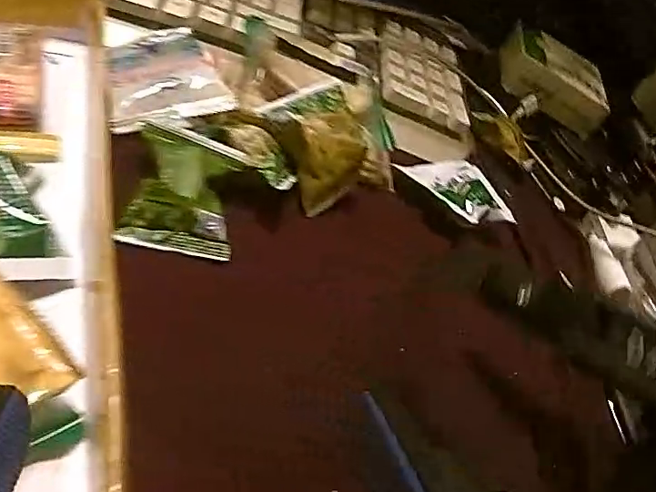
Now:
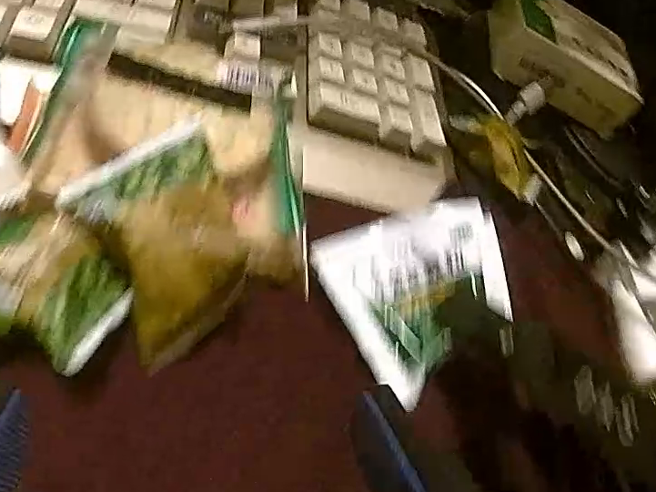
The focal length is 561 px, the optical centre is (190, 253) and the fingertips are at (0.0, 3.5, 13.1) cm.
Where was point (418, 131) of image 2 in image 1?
[452, 116]
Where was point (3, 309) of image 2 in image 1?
[236, 162]
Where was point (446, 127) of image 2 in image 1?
[470, 116]
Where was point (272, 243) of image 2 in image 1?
[374, 158]
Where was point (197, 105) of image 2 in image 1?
[327, 74]
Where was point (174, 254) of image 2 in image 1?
[331, 143]
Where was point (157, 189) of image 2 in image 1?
[319, 109]
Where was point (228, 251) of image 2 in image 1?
[358, 150]
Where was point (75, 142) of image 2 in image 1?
[258, 85]
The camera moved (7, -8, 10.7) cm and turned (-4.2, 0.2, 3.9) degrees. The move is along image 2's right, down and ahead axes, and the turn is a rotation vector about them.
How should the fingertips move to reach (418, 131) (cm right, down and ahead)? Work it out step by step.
In image 1: (452, 116)
Lens distortion: too large to triangulate
Depth ~ 25.1 cm
Right of the camera ~ 11.1 cm
Down from the camera ~ -5.9 cm
From the fingertips = (right, down, depth) - fingertips = (11.1, -5.9, 25.1) - (0.0, 3.5, 13.1) = (11.1, -9.4, 12.0) cm
Would the fingertips close on that exact spot? no
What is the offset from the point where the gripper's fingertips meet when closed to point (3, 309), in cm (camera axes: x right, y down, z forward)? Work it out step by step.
In image 1: (236, 162)
Lens distortion: small
With the camera's turn undone = (236, 162) rotated by (4.2, -0.2, -3.9) degrees = (227, 116)
Disparity in x = 227 - 3 = 224 px
Pixels from centre = 227 - 190 = 37 px
Depth = (focal length * move right - pixels from centre * move ahead) / disparity = (561 * 7 - 37 * 10.7) / 224 = (3927 - 395.9) / 224 = 3531.1 / 224 = 15.8 cm
Right of the camera ~ -5.5 cm
Down from the camera ~ 1.6 cm
From the fingertips = (right, down, depth) - fingertips = (-5.5, 1.6, 15.8) - (0.0, 3.5, 13.1) = (-5.5, -1.9, 2.7) cm
Would the fingertips close on that exact spot? no
